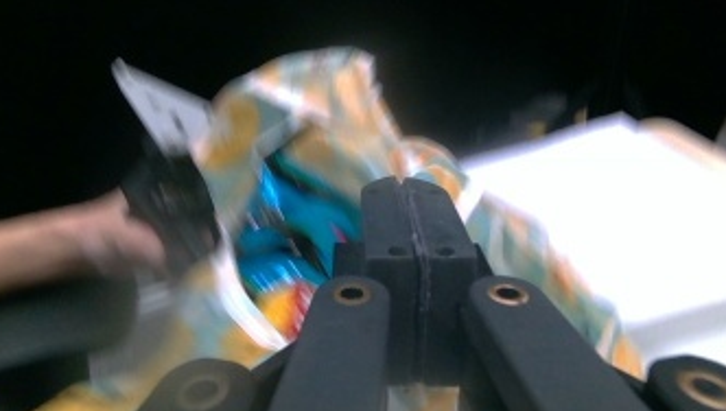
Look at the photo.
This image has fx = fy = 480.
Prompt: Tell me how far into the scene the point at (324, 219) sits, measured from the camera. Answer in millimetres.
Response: Roughly 152 mm

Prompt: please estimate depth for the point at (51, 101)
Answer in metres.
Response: Roughly 1.148 m

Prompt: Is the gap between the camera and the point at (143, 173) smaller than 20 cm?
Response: No

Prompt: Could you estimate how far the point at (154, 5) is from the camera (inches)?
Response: Roughly 43.2 in

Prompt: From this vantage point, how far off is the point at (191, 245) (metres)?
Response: Roughly 0.301 m

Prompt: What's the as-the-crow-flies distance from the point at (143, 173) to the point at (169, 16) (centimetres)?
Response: Roughly 99.0 cm

